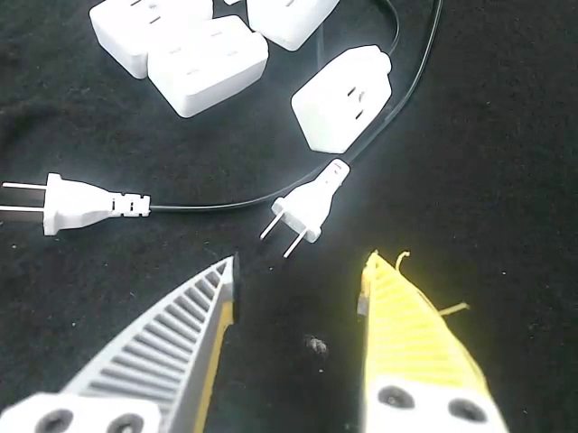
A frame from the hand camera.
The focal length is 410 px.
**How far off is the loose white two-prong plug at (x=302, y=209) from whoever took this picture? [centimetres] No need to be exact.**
That's 18 cm.

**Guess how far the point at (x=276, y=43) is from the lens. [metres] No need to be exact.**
Looks like 0.21 m.

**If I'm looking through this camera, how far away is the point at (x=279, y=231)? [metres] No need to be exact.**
Maybe 0.18 m.

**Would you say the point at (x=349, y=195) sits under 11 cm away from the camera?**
no

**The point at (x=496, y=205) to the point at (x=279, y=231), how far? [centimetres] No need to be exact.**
I'd say 11 cm.

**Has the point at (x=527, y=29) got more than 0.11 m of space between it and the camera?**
yes

